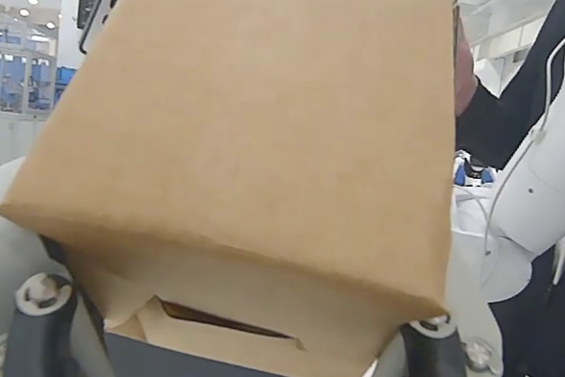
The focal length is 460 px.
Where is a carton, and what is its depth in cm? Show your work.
Pixel: (239, 174)
Opposite edges: (39, 137), (451, 188)
Size in the image = √((451 − 39)² + (188 − 137)²) = 415 px
True size ≈ 8.7 cm
Depth = focal length × true size / size in the image = 460 × 8.7 / 415 = 9.6 cm
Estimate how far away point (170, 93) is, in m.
0.102
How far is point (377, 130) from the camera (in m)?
0.099
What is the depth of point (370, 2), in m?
0.117
